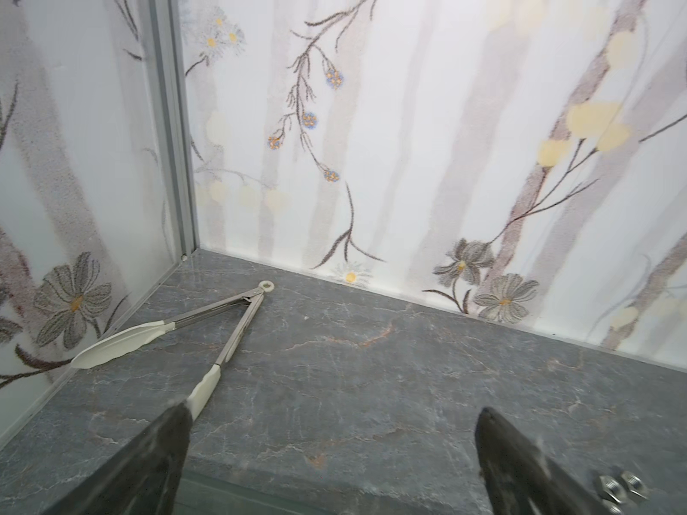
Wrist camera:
checking depth order, pixel (20, 142) or pixel (409, 39) nearer the camera? -> Pixel (20, 142)
checking depth order, pixel (556, 492) or pixel (477, 370) nearer the camera? -> Pixel (556, 492)
From where this photo was taken, how far away is pixel (484, 53)? -> ~0.367m
What distance is there between pixel (484, 53) and pixel (415, 419)? -> ~0.433m
